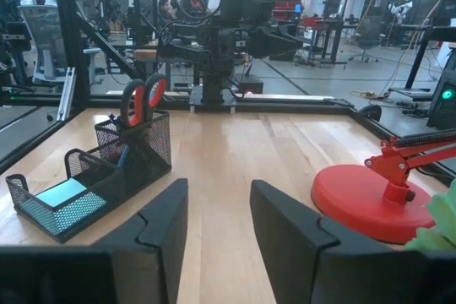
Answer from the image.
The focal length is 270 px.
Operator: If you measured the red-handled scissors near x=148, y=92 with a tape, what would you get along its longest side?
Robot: Roughly 0.072 metres
